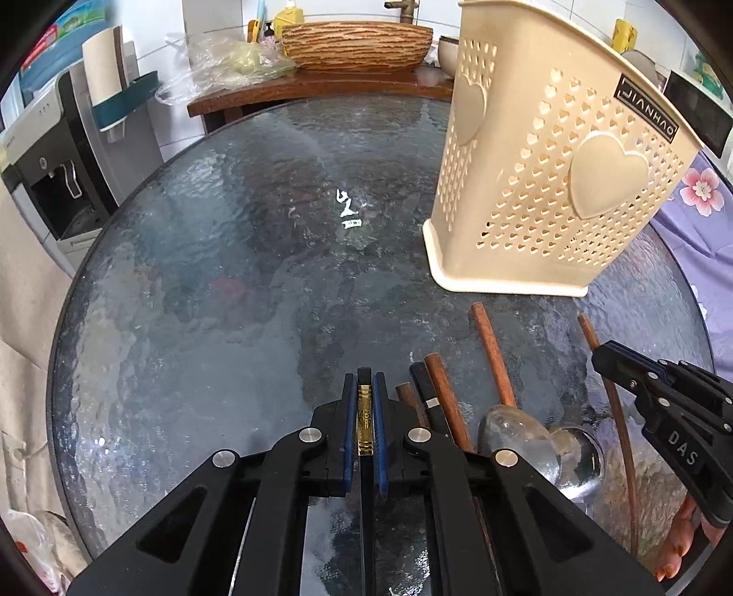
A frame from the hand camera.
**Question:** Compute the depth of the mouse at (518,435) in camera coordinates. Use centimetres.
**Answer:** Not in frame

**Question:** Next: the spot at pixel (425,488) or the spot at pixel (193,321), which is closer to the camera?
**Answer:** The spot at pixel (425,488)

**Question:** Depth reading at the spot at pixel (169,156) (centimetres)?
**Answer:** Approximately 58 centimetres

**Question:** How far away does the cream utensil holder at (545,184) sit from the point where this was shot (centimetres)?
**Answer:** Approximately 10 centimetres

